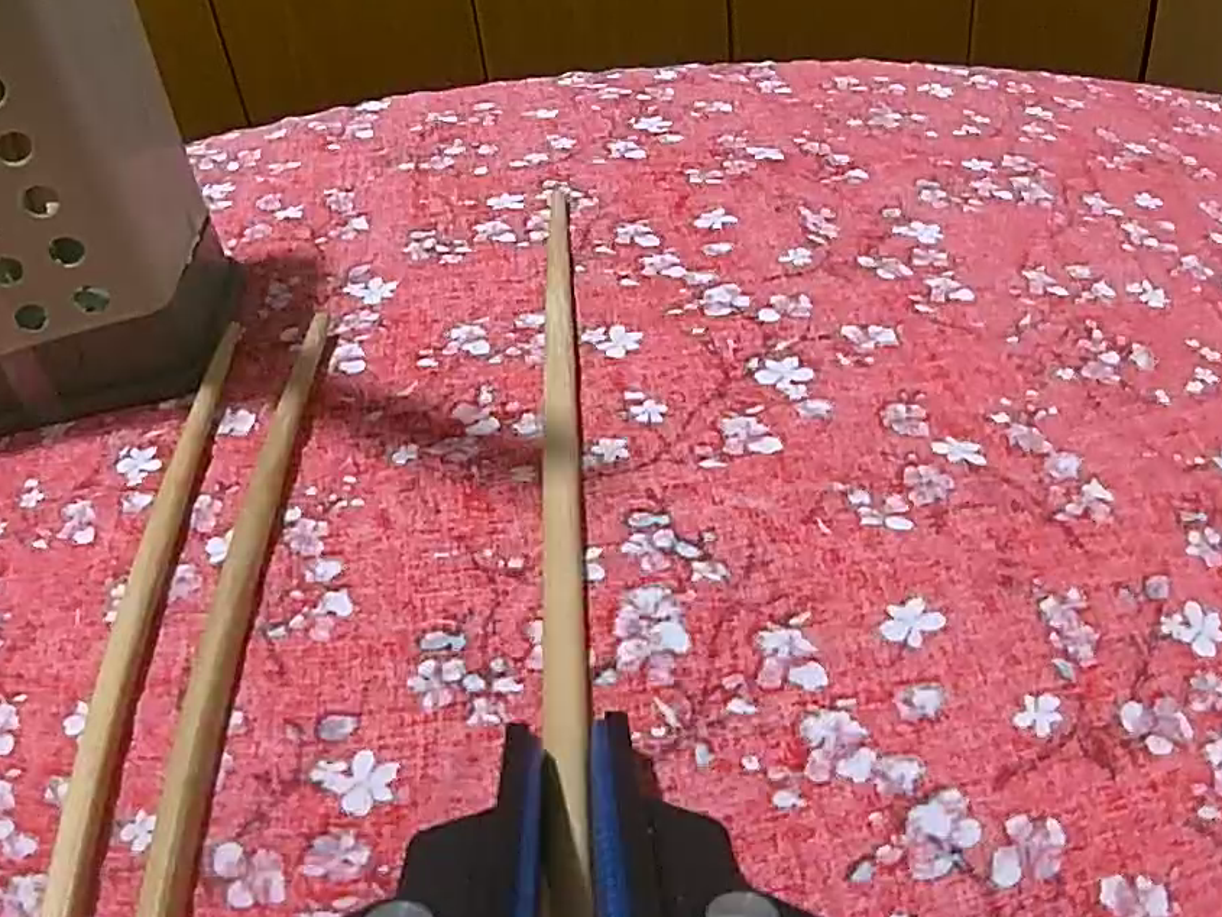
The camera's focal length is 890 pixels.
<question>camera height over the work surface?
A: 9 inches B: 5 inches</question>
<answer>B</answer>
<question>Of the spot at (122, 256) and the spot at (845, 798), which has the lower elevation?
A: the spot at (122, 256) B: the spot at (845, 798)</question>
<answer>B</answer>
